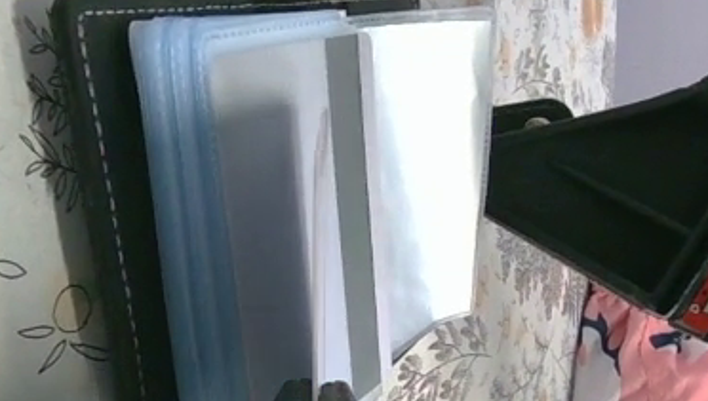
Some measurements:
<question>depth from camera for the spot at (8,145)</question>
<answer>~12.1cm</answer>
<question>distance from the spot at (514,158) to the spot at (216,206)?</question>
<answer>~13.5cm</answer>
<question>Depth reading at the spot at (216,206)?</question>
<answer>~14.8cm</answer>
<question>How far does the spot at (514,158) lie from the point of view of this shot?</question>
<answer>~25.9cm</answer>
